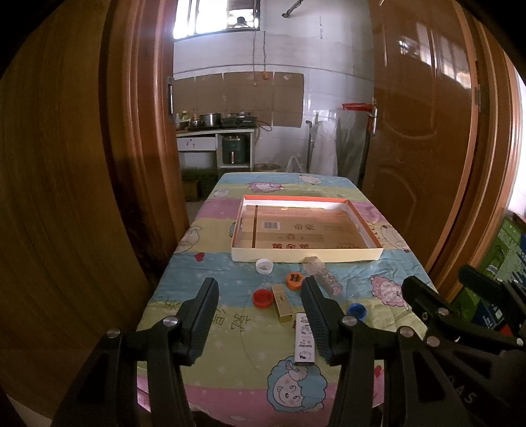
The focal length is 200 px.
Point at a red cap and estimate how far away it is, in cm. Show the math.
Pixel: (263, 297)
Edge pixels: (252, 298), (273, 298)
Apparent size = 273 - 252 = 21 px
Physical size ≈ 3.1 cm
Depth = focal length * physical size / apparent size = 200 * 3.1 / 21 = 29.5 cm
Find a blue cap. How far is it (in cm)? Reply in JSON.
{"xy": [357, 310], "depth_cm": 26.0}
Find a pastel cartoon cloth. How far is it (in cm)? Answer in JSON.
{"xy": [245, 380], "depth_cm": 18.9}
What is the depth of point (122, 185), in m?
0.276
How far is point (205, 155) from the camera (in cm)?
200.5
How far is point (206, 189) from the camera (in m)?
2.047
